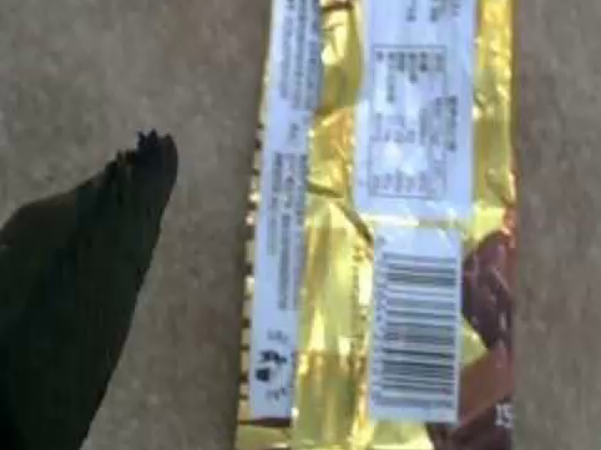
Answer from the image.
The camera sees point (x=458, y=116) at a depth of 169 mm.
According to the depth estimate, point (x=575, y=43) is 182 mm from the camera.
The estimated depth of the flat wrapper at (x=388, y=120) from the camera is 172 mm.
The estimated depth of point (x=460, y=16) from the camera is 166 mm.
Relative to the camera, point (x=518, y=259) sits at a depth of 183 mm.
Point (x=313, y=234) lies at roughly 170 mm from the camera.
